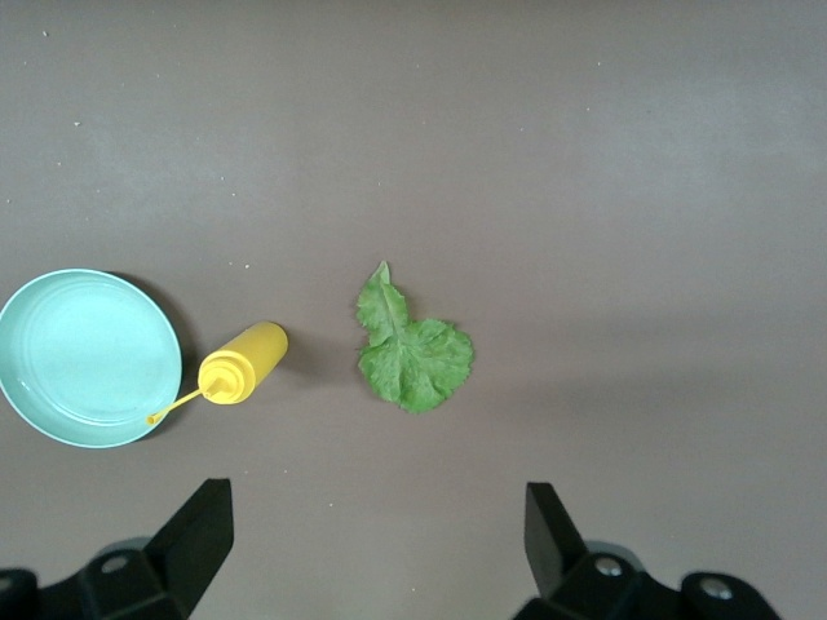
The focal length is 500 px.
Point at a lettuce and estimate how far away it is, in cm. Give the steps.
Position in the image: (412, 349)
Opposite edges: (355, 305), (453, 392)
Size in pixels = √((453 - 355)² + (392 - 305)²) = 131 px
Physical size ≈ 14.6 cm
Distance from the camera = focal length × physical size / size in pixels = 500 × 14.6 / 131 = 55.7 cm
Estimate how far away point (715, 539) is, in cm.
59.9
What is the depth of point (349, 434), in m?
0.574
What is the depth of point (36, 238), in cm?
53.3
